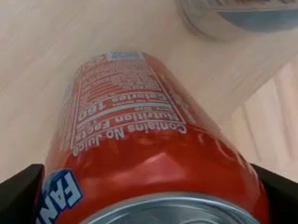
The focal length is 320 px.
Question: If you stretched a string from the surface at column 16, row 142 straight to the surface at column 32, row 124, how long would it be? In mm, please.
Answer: 15 mm.

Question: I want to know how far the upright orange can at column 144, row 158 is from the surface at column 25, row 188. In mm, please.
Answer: 35 mm.

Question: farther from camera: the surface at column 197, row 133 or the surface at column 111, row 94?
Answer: The surface at column 111, row 94.

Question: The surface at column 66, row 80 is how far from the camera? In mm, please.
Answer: 184 mm.

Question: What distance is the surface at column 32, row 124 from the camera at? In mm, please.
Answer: 187 mm.

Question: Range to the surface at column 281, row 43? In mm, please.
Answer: 187 mm.

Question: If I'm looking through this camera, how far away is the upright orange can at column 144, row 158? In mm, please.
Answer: 71 mm.

